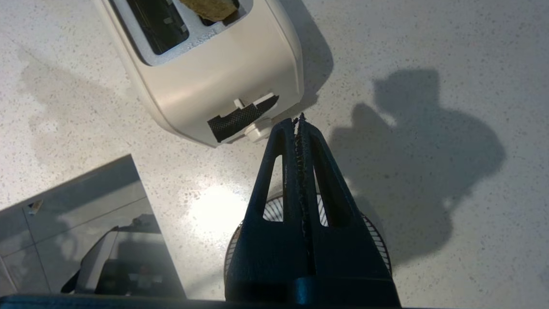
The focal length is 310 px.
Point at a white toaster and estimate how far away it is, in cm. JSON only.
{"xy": [215, 71], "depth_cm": 22.1}
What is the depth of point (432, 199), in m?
0.349
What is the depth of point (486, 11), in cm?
36.3
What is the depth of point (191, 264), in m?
0.371
